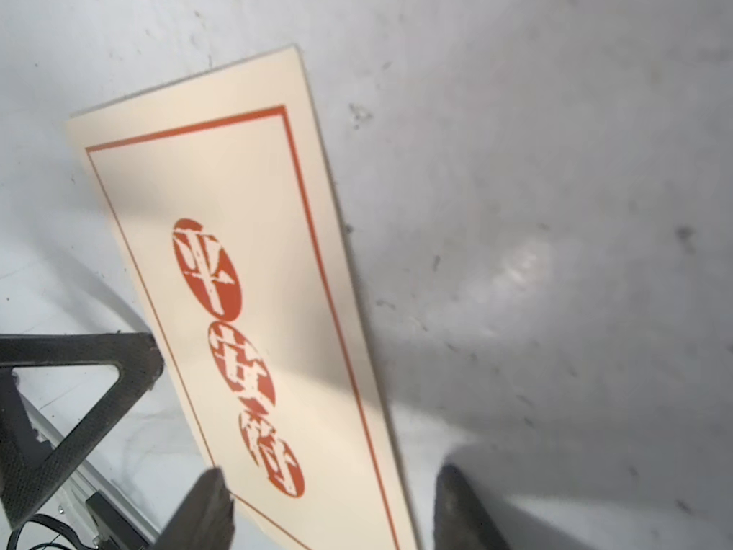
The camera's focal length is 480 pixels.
1. How would you describe where the orange card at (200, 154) is, relative to the fingers, on all three gripper axes? Measure in cm.
2.9 to the left, 5.2 up, 3.7 forward
